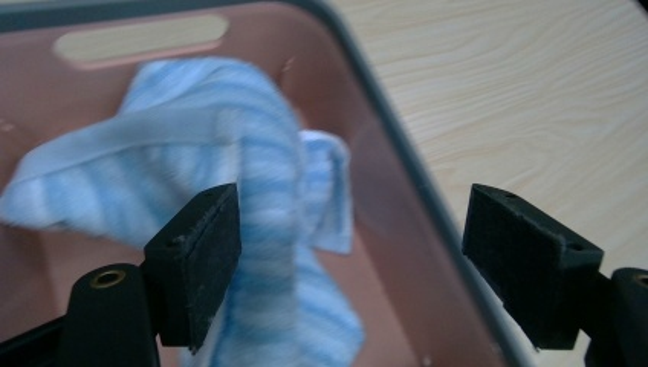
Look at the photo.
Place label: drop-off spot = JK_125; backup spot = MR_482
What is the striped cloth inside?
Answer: A pinkish plastic bin
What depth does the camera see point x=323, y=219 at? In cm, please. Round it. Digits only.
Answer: 22
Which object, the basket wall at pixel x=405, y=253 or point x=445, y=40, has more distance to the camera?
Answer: point x=445, y=40
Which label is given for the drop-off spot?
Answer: JK_125
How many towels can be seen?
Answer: One towel
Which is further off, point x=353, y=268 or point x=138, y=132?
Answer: point x=353, y=268
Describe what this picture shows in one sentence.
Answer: A blue and white striped towel lies in a pinkish plastic bin with a dark rim on a light wood-grain surface, with two black gripper fingers in the foreground.
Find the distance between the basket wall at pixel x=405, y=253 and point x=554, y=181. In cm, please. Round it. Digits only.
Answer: 19
